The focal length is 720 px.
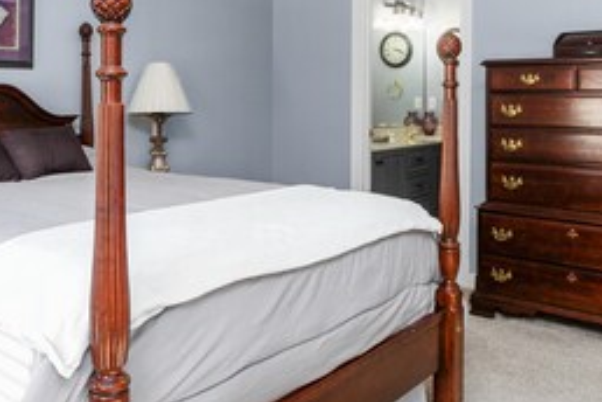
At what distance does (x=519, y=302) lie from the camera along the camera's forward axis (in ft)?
12.9

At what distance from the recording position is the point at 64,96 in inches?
154

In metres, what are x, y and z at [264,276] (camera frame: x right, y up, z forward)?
(-0.10, -0.19, 1.85)

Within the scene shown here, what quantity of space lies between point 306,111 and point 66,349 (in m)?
3.99

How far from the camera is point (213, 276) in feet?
5.56

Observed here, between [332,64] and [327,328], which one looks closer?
[327,328]

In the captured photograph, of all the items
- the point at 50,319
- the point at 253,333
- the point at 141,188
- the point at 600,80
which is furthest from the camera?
the point at 600,80

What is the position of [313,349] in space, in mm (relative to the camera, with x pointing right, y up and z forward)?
(27, -394, 2017)

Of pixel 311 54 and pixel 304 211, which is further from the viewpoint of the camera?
pixel 311 54

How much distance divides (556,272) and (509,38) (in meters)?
1.42

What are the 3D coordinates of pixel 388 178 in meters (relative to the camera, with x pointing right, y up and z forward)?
(0.66, 0.19, 5.64)

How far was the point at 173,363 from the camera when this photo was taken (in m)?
1.60

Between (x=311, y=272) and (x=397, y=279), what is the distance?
50 centimetres

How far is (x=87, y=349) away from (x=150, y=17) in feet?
11.0

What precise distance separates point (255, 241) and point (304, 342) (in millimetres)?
314

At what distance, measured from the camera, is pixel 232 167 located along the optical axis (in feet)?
16.8

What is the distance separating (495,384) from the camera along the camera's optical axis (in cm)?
317

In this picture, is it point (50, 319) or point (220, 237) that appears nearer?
point (50, 319)

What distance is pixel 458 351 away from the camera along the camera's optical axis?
2724mm

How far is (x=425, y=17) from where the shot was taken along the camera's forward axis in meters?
6.75

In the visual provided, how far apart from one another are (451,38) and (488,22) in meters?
2.06

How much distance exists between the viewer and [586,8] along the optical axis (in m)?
4.05

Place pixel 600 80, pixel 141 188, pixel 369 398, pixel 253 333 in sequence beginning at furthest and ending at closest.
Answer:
pixel 600 80 > pixel 141 188 > pixel 369 398 > pixel 253 333
